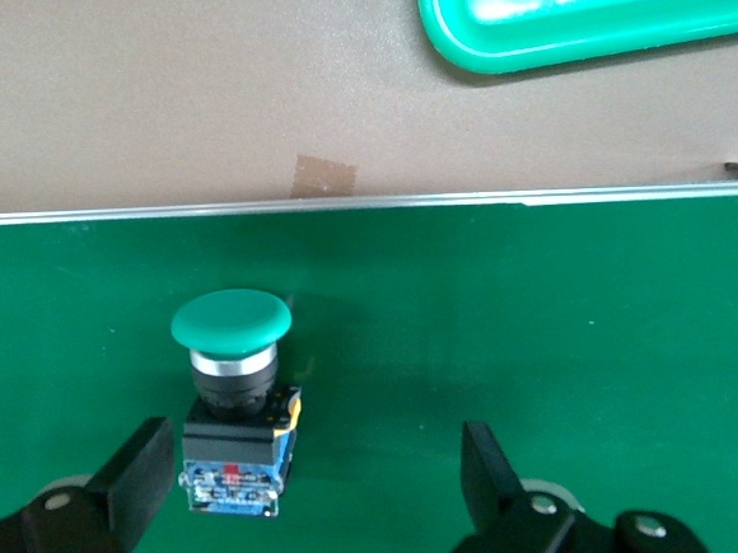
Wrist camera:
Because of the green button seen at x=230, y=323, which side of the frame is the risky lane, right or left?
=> left
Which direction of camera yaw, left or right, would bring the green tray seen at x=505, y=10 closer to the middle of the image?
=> right
